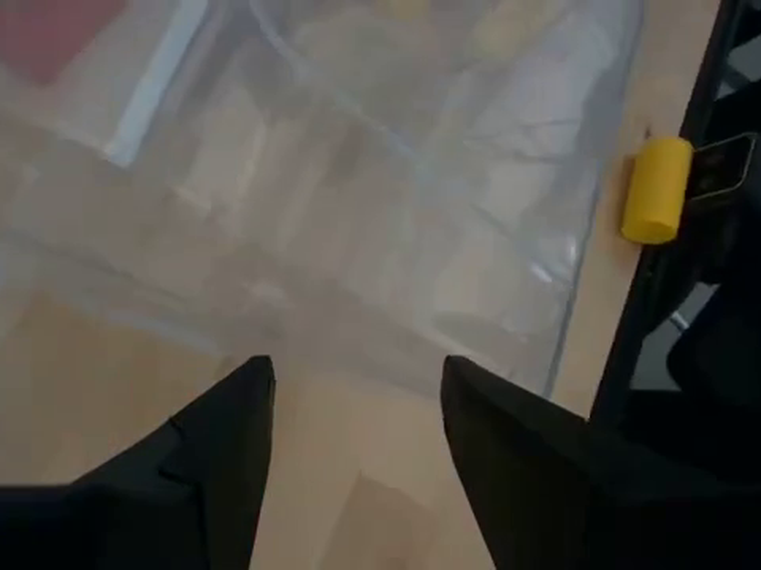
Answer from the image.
How long is the yellow block at x=653, y=205 please, in meters? Just the number.
Answer: 0.069
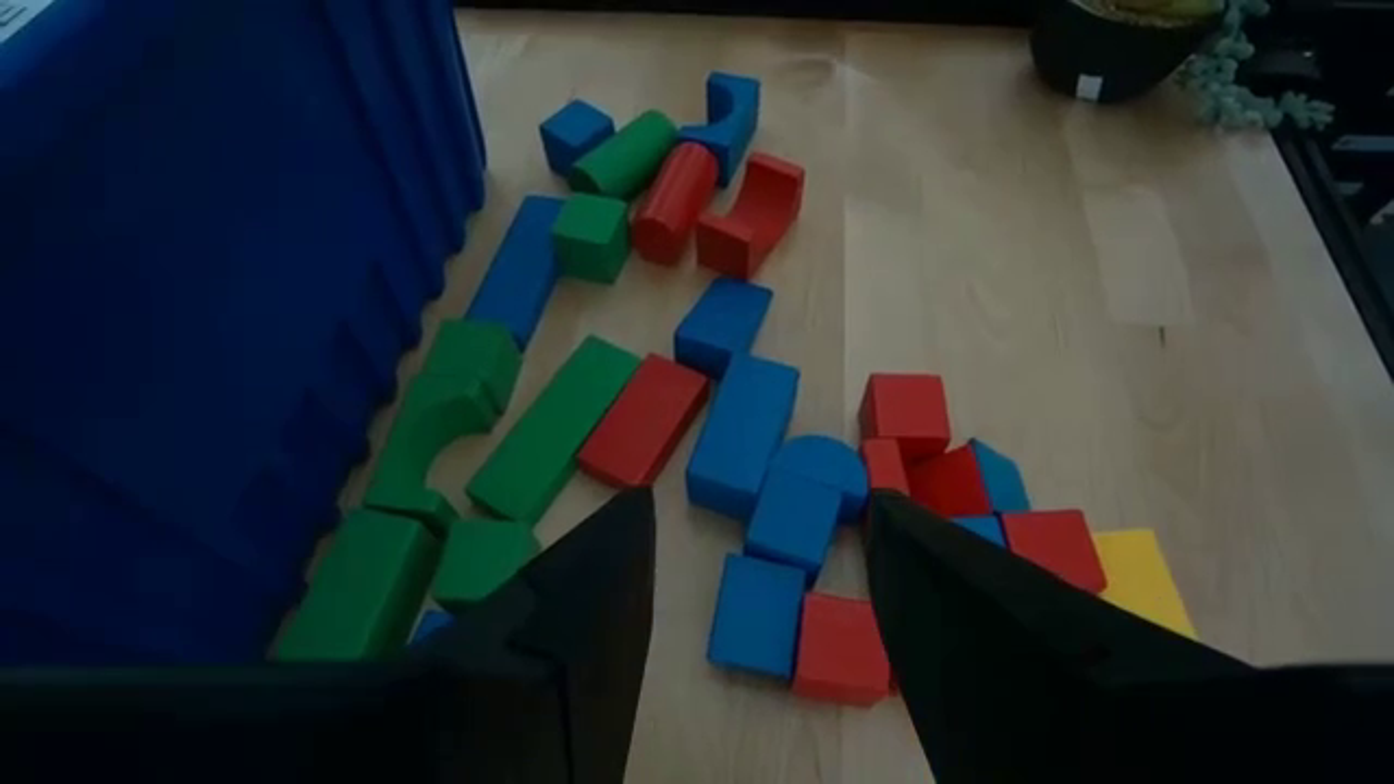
How long is the red block at x=637, y=436 please, in meters? Just the number.
Answer: 0.061
